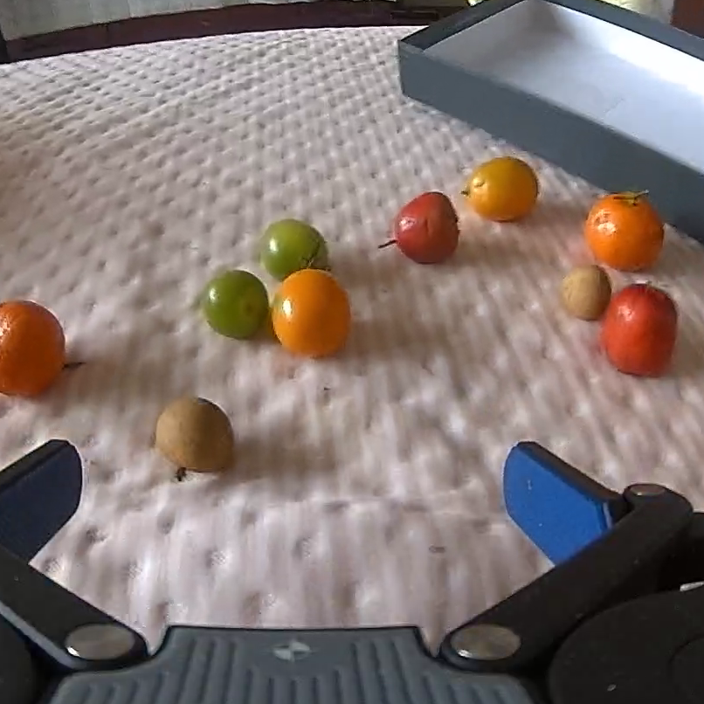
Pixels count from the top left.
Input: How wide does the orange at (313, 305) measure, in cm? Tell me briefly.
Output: Measured across, the orange at (313, 305) comes to 3.0 cm.
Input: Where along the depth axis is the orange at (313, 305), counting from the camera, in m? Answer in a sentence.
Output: In camera coordinates, the orange at (313, 305) has a depth of 0.242 m.
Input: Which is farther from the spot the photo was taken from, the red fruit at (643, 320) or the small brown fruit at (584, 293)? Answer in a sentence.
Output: From the camera's viewpoint, the farther of the red fruit at (643, 320) and the small brown fruit at (584, 293) is the small brown fruit.
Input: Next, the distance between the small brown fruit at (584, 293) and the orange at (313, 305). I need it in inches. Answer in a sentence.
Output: A string stretched from the small brown fruit at (584, 293) to the orange at (313, 305) would measure 4.6 in.
